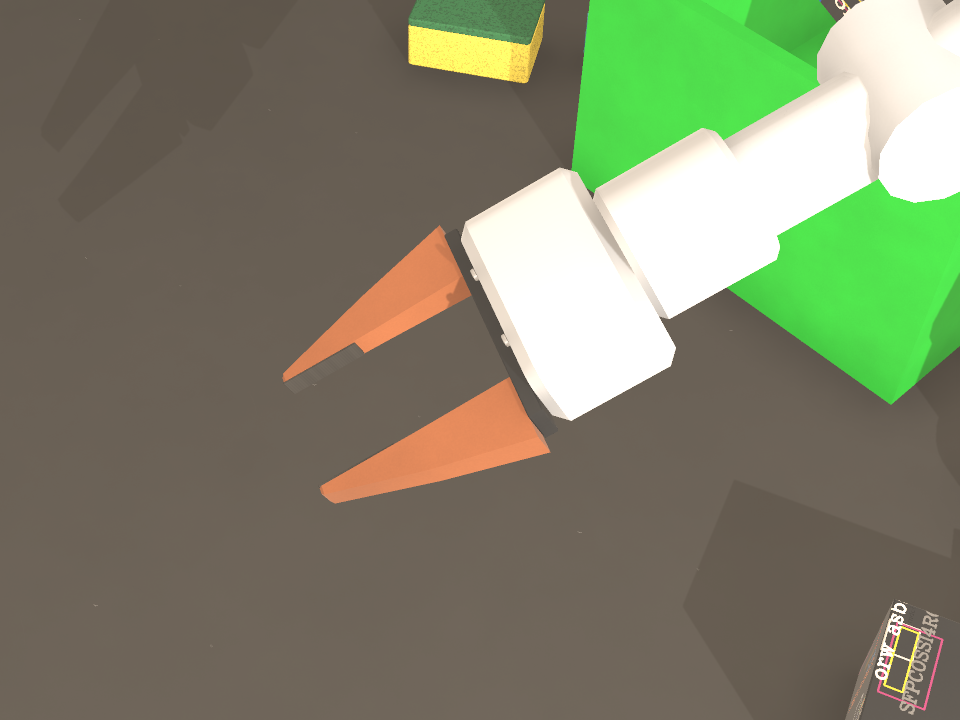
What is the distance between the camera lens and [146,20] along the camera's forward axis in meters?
1.029

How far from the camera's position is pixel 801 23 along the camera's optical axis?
1.011m

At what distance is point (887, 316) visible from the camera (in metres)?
0.776

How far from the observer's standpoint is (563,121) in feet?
3.177

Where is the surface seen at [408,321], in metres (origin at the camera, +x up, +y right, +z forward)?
(0.015, -0.028, 0.558)

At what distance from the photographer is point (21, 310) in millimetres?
836

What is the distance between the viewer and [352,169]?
3.046ft

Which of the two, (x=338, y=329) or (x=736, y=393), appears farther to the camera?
(x=736, y=393)

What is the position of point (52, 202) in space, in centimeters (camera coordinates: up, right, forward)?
(10.1, -27.3, 89.8)

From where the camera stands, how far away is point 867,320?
0.789 m

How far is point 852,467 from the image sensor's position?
0.779 meters

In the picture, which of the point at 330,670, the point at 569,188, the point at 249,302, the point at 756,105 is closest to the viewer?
the point at 569,188

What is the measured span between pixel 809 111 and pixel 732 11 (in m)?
0.451

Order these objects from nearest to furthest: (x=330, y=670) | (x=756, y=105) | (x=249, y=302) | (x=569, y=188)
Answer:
(x=569, y=188) → (x=330, y=670) → (x=756, y=105) → (x=249, y=302)

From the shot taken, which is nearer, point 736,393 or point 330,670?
point 330,670

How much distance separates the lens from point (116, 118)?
95.5 cm

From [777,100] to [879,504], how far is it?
0.739 ft

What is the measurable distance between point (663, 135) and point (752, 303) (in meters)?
0.116

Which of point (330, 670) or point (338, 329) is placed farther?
point (330, 670)

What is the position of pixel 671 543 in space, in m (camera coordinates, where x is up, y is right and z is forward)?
(-0.097, 0.101, 0.742)

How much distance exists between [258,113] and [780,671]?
0.516 m

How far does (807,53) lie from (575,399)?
23.67 inches

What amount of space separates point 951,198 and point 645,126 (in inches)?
8.24
